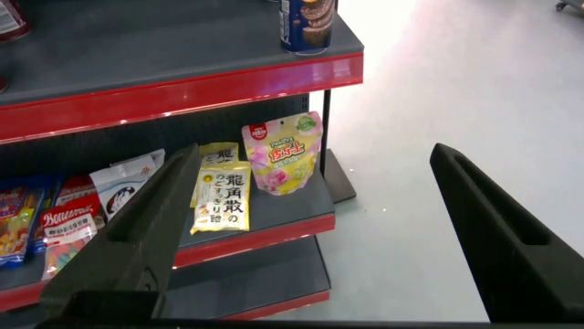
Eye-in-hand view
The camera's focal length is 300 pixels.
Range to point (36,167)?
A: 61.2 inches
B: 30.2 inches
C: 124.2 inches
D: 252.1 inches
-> B
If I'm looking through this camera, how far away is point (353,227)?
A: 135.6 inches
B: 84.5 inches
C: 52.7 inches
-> C
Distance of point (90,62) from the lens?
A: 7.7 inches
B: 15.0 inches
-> B
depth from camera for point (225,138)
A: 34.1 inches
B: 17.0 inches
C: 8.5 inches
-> A
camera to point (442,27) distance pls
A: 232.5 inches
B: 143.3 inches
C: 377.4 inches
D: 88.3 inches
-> D
